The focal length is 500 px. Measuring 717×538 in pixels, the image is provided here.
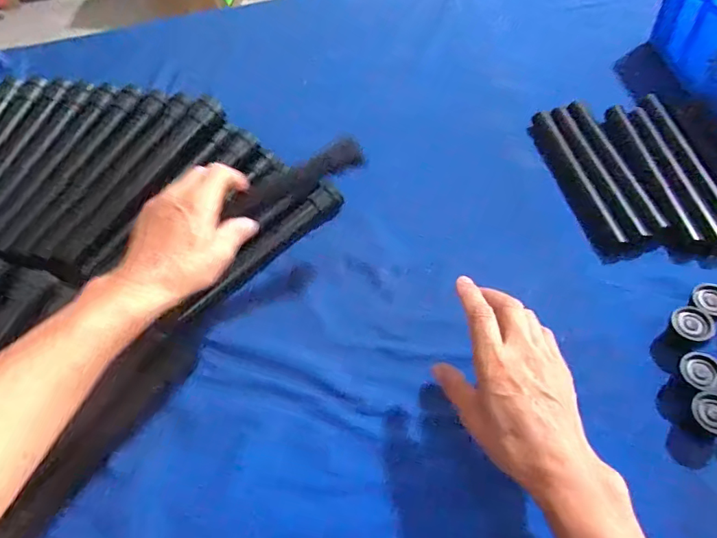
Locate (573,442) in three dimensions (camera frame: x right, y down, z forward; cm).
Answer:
(14.6, 11.8, 33.1)

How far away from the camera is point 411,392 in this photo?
0.481 m

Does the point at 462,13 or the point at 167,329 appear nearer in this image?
the point at 167,329

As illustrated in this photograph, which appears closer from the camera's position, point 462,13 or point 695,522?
point 695,522

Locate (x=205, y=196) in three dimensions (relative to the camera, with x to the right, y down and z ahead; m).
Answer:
(-0.131, -0.062, 0.446)

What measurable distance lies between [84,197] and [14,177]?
4.09 inches

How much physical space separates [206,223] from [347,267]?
183 millimetres

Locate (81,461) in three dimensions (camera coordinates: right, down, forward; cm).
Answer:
(-25.2, 17.7, 48.3)

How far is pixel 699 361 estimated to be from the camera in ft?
1.360

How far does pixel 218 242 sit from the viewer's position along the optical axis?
1.457 feet

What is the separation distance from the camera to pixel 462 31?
0.773 m

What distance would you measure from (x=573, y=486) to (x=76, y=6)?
9.173 ft

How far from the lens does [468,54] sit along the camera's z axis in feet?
2.450

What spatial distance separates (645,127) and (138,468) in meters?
0.653

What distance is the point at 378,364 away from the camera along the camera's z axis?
0.514 m

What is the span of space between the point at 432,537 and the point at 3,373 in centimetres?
33.6

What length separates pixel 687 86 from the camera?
1.983 feet

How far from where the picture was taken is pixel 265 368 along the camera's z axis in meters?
0.529

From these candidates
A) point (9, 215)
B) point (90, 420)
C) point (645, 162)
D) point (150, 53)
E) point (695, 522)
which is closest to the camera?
point (695, 522)

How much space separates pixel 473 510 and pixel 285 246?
1.107 ft

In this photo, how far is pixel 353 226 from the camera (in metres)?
0.615

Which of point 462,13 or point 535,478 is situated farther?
point 462,13

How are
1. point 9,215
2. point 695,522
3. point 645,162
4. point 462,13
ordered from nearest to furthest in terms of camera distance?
point 695,522 → point 645,162 → point 9,215 → point 462,13
